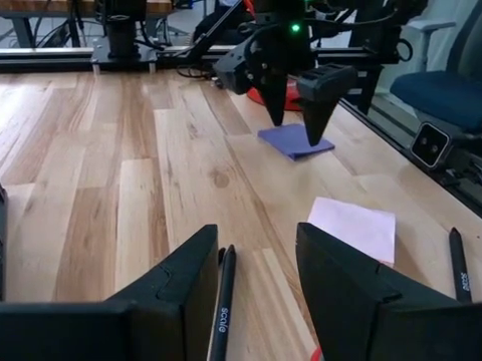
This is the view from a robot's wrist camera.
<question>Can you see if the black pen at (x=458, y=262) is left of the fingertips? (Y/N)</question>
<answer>N</answer>
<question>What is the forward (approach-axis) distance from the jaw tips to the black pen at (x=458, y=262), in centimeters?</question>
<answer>14 centimeters</answer>
